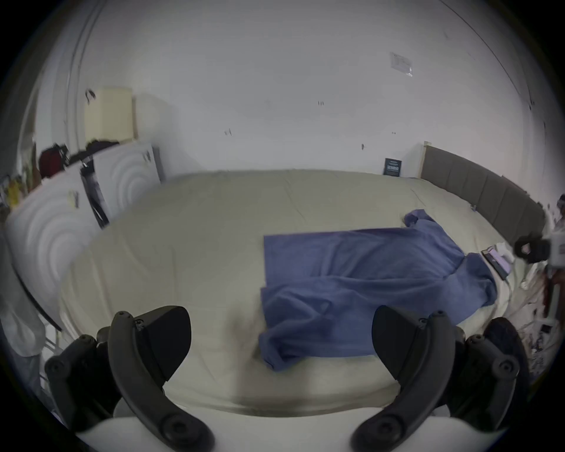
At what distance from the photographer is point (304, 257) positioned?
38.1 centimetres

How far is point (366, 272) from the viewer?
328 mm

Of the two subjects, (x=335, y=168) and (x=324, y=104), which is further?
(x=335, y=168)

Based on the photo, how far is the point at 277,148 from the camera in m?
1.091

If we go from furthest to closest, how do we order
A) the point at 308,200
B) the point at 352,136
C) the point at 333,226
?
the point at 352,136 > the point at 308,200 > the point at 333,226

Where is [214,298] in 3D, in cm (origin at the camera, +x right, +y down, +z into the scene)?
(-13.3, 14.1, 29.0)

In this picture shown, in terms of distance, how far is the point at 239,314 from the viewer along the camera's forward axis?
0.876 ft

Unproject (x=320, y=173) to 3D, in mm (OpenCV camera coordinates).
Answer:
(234, -330, 986)

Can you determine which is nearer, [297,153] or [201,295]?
[201,295]

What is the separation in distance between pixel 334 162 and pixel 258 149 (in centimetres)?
55.4

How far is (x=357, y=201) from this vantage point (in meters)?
0.636

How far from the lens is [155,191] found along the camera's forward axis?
79.6 cm

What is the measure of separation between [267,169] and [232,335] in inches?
43.81

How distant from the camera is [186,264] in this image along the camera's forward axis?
36.0 centimetres

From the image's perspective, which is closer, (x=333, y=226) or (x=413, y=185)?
(x=333, y=226)

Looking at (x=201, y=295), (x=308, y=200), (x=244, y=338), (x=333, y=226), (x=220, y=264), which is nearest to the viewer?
(x=244, y=338)

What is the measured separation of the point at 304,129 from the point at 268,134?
24.9 cm

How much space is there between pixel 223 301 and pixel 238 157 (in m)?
1.074

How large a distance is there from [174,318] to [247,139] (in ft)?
3.938

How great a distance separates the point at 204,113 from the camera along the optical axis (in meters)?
0.928

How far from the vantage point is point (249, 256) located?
387 millimetres

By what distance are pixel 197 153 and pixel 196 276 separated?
1.108m

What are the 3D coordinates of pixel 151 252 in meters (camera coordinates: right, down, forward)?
(-0.379, 0.075, 0.384)
